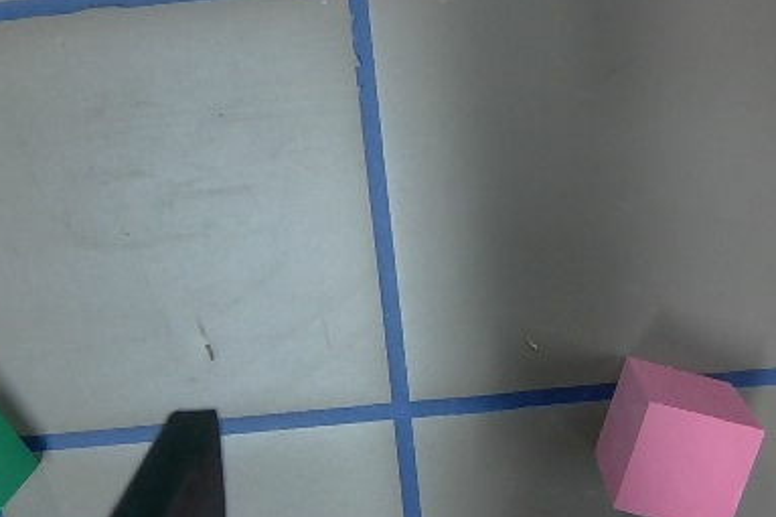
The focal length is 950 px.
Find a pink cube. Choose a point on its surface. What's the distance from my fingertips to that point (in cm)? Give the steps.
Where the fingertips would meet: at (505, 425), depth ≈ 15.9 cm
Pink cube: at (679, 440), depth ≈ 45.6 cm
Forward = object depth - fingertip depth = 45.6 - 15.9 = 29.7 cm
Right of the fingertips ≈ 10.5 cm
Down from the fingertips ≈ 7.9 cm
Distance = √(forward² + right² + down²) = √(29.7² + 10.5² + 7.9²) = 32.5 cm
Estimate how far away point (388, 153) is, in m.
0.490
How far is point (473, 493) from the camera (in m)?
0.527
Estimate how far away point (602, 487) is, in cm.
52.5
